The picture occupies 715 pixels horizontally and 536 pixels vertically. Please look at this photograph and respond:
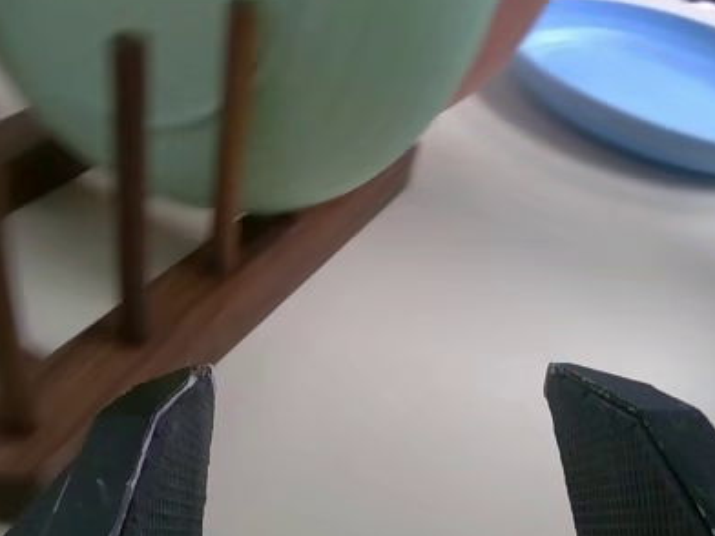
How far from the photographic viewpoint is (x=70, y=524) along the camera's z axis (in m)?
0.06

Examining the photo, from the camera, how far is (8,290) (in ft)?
0.44

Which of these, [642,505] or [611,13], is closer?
[642,505]

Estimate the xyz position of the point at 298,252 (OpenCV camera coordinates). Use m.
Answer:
(-0.020, -0.005, 0.235)

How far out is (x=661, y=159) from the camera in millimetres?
361

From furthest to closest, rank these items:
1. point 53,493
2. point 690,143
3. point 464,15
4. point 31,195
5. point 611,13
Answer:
point 611,13 > point 690,143 > point 31,195 > point 464,15 > point 53,493

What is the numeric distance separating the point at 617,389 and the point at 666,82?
41.9 cm

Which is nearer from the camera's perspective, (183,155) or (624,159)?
(183,155)

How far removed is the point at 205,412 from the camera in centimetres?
9.8

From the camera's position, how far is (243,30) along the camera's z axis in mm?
167

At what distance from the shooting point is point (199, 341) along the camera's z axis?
195 mm

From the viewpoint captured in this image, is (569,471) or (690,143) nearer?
(569,471)

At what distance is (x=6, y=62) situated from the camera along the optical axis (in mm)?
219

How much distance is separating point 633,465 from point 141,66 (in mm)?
115

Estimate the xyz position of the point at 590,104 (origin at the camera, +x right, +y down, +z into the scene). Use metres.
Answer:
(0.111, -0.078, 0.358)

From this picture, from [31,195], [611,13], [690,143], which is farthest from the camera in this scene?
[611,13]

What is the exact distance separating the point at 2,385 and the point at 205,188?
86 mm

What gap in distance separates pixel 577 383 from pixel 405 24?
0.10 m

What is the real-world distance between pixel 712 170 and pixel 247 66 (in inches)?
10.67

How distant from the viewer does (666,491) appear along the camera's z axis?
2.76 inches

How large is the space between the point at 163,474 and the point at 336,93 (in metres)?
0.12

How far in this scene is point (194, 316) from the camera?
197 mm

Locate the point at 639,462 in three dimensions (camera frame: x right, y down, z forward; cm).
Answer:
(3.0, 2.1, 7.7)
